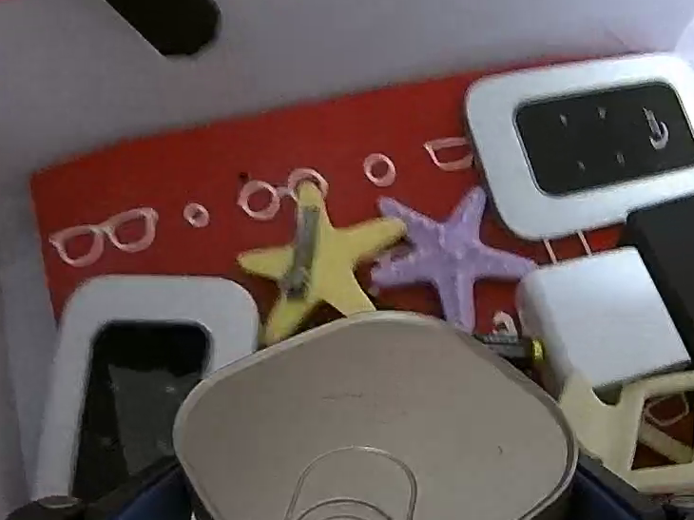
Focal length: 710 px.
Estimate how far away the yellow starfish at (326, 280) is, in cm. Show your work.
Real size ≈ 3.8 cm
Edges: (252, 250), (371, 299)
Size in pixels = √((371 − 252)² + (299 − 250)²) = 129 px
Distance = focal length × real size / size in pixels = 710 × 3.8 / 129 = 20.9 cm
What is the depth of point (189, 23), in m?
0.156
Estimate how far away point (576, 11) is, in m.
0.220
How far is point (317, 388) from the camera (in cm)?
12.9
